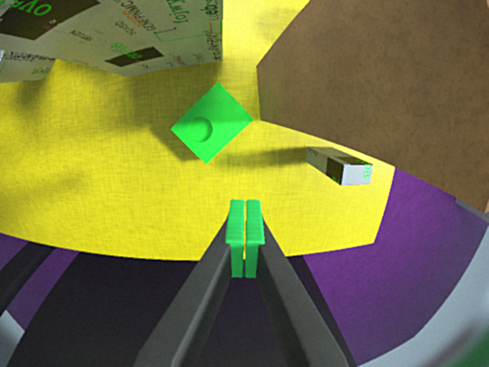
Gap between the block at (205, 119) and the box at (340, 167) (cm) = 8.2
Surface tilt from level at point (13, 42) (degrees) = 90
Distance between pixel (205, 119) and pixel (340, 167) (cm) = 15.0
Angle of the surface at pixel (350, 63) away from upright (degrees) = 0
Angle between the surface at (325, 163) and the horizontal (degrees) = 90
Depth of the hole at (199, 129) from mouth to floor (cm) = 0.6
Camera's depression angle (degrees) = 69
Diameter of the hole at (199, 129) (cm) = 2.9
